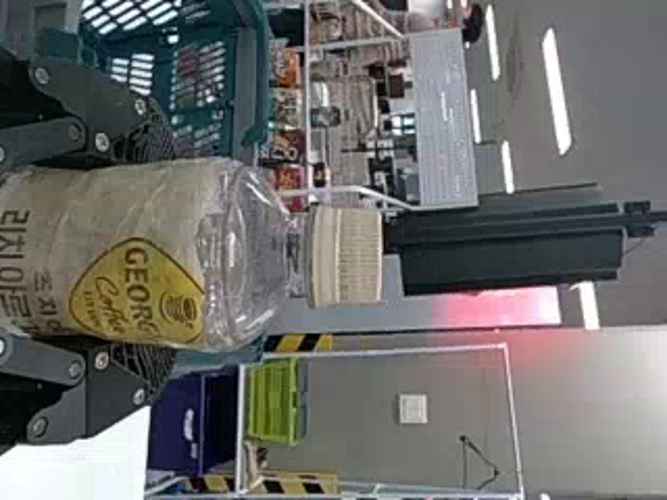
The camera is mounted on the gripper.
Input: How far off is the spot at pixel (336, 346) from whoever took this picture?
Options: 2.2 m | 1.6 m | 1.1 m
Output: 2.2 m
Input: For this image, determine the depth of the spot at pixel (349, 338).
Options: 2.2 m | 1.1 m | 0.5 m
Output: 2.2 m
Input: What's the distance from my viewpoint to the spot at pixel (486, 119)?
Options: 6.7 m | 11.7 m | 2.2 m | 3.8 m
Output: 6.7 m
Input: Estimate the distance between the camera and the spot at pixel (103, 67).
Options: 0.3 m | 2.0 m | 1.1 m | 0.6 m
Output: 0.6 m
